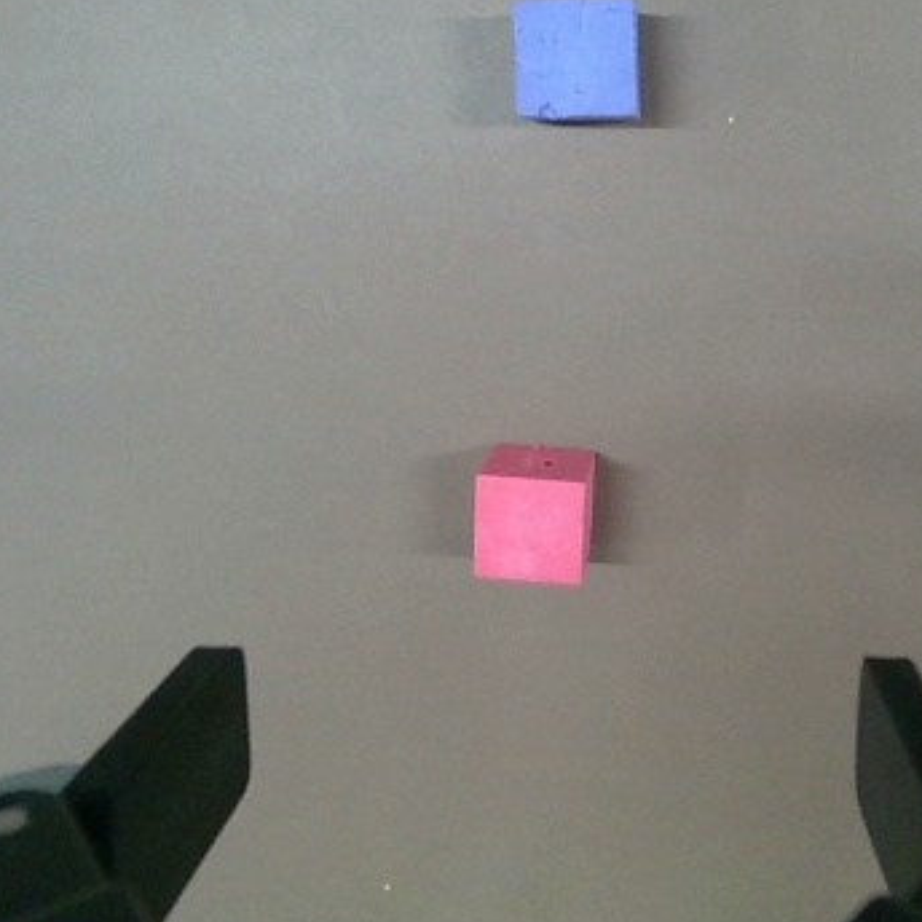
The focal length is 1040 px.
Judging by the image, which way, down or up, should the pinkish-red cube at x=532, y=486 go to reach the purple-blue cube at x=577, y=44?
up
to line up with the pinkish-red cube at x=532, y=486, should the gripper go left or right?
left
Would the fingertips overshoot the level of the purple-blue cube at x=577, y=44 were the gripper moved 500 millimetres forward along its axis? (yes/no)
yes
